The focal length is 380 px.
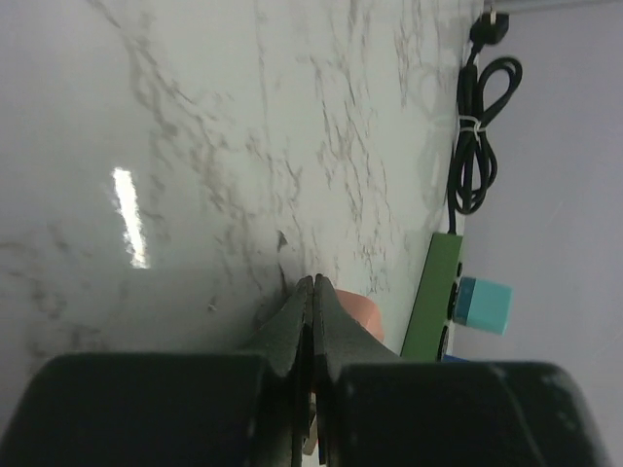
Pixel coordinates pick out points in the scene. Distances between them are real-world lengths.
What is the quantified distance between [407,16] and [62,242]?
0.763ft

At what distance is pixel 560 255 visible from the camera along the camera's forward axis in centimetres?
62.4

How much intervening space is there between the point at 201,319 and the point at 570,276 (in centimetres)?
69.3

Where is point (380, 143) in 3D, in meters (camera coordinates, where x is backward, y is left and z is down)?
(-0.215, -0.035, -0.051)

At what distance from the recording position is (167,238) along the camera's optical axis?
9.2 cm

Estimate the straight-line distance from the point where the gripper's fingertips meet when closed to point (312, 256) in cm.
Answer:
1.5

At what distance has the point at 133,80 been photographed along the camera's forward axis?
0.078 meters

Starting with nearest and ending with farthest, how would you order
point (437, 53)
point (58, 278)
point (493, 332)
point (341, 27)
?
point (58, 278) < point (341, 27) < point (437, 53) < point (493, 332)

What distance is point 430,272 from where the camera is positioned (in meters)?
0.362

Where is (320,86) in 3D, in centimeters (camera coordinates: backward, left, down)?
(-14.8, -0.1, -5.8)

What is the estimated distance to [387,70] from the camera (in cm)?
21.2

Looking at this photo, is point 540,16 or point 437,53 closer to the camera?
point 437,53

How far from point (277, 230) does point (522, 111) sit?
0.588 m

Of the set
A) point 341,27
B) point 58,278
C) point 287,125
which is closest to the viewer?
point 58,278

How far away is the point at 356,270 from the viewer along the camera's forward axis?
208 millimetres

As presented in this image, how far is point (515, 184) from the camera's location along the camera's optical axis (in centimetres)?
62.0

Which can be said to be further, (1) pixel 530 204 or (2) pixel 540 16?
(1) pixel 530 204

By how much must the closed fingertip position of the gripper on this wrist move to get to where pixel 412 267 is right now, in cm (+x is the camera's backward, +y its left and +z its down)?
(-17.7, -8.3, 0.9)

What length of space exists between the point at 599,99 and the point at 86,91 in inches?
26.12

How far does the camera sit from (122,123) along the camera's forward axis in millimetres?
77

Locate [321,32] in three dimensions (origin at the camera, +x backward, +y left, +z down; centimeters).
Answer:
(-14.3, -0.2, -7.6)

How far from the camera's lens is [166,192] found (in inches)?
3.53

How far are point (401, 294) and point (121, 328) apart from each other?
0.247 metres

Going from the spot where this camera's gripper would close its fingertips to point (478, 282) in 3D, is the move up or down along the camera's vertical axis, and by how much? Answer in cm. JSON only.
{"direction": "down", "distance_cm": 2.5}

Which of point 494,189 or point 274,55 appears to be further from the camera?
point 494,189

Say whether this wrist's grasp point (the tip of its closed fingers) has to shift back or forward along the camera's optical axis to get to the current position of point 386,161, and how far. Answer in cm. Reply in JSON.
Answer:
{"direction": "forward", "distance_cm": 8.0}

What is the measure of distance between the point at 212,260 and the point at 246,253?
0.60 inches
